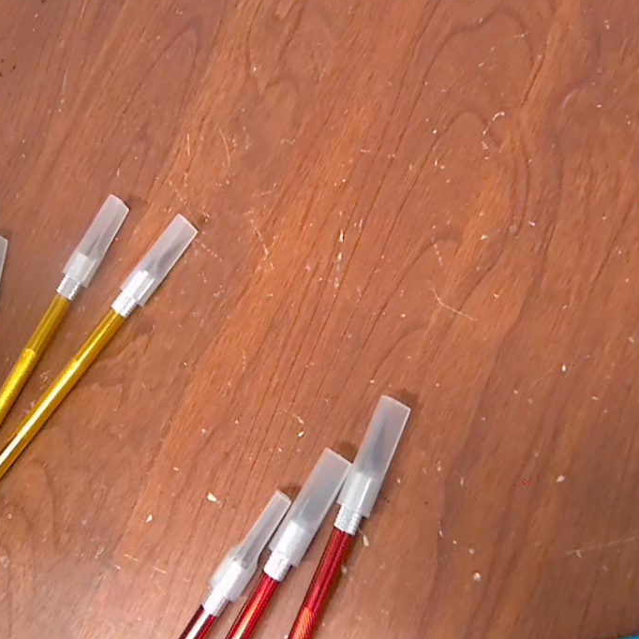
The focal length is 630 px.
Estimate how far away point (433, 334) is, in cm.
23.6
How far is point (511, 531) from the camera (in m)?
0.212
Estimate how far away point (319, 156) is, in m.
0.268
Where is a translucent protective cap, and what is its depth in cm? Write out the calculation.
Pixel: (140, 285)
Opposite edges: (118, 313), (189, 222)
Apparent size = sqrt((189 - 118)^2 + (313 - 222)^2) = 115 px
Real size ≈ 4.8 cm
Distance from the camera = focal length * real size / apparent size = 630 * 4.8 / 115 = 26.3 cm
